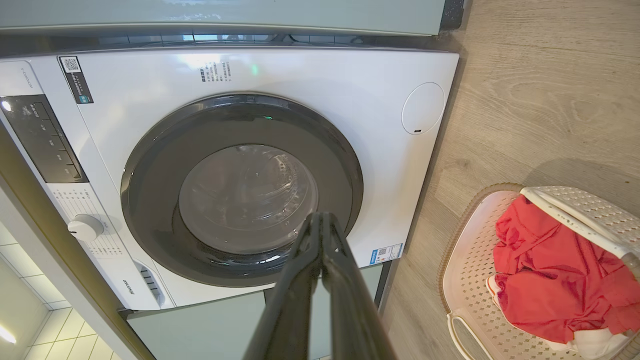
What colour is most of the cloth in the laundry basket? Most of the cloth in the basket is red.
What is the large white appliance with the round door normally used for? Washing clothes.
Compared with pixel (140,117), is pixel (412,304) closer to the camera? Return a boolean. false
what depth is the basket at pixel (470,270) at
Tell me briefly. Approximately 45.5 centimetres.
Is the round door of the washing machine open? No, the round door is shut.
